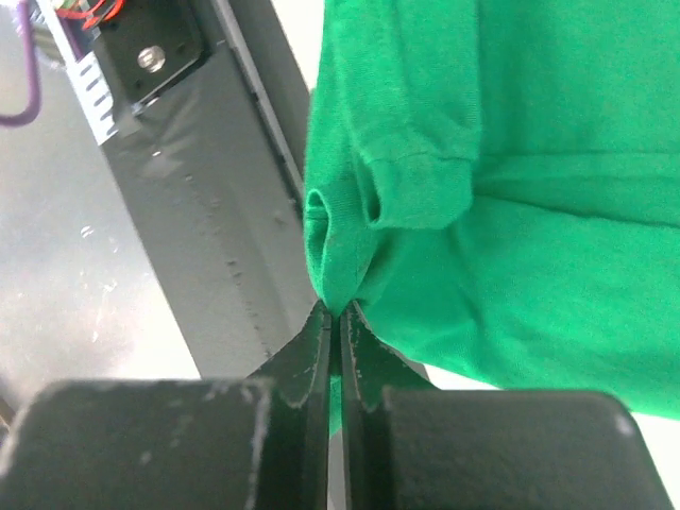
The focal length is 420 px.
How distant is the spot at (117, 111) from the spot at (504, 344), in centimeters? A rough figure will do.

29 cm.

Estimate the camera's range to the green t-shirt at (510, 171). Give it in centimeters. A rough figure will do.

20 cm.

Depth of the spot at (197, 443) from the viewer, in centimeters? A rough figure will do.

3 cm.

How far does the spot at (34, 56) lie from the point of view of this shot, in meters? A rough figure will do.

0.30 m.

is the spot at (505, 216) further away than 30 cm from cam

No.

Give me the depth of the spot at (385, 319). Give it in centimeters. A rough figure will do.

20 cm.

